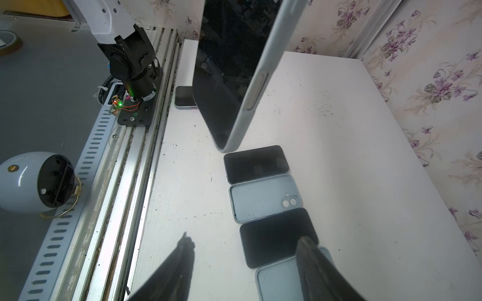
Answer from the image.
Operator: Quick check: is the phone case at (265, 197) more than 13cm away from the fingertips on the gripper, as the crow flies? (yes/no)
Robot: yes
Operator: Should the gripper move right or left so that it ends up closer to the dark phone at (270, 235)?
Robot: right
